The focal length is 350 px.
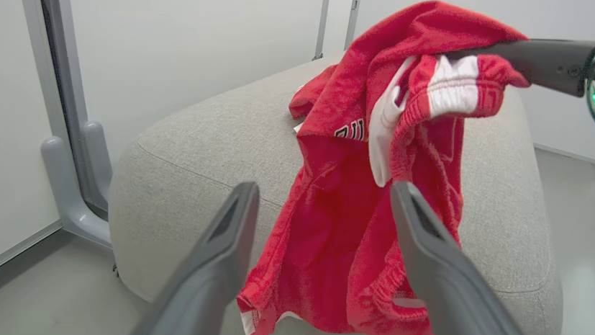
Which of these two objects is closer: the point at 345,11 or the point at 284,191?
the point at 284,191

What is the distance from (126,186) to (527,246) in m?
0.465

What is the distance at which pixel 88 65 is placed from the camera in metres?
0.654

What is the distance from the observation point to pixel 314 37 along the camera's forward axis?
145.7 cm

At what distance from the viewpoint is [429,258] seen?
6.7 cm

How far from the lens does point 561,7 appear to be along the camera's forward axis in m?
1.030

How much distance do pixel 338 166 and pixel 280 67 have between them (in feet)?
3.665

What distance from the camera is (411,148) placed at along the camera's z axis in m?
0.179

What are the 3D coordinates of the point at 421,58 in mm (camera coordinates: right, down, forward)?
(66, -58, 182)

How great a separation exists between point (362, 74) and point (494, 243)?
0.752 ft

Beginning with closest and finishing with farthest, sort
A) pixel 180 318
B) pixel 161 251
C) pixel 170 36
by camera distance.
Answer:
1. pixel 180 318
2. pixel 161 251
3. pixel 170 36

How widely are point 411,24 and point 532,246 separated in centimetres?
27.6

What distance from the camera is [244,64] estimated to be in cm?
108.7

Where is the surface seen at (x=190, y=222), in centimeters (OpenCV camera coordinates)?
(-11.9, 6.2, 40.9)

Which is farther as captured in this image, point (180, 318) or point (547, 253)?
point (547, 253)

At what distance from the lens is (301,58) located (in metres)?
1.429

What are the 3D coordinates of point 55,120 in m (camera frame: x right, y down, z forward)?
(-0.409, -0.080, 0.633)

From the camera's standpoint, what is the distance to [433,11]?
0.181 metres

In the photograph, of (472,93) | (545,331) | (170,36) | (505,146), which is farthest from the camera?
(170,36)

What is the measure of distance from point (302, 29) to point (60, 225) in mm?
1024

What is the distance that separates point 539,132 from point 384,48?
55.92 inches

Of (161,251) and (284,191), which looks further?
(161,251)

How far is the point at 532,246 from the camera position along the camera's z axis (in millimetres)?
331
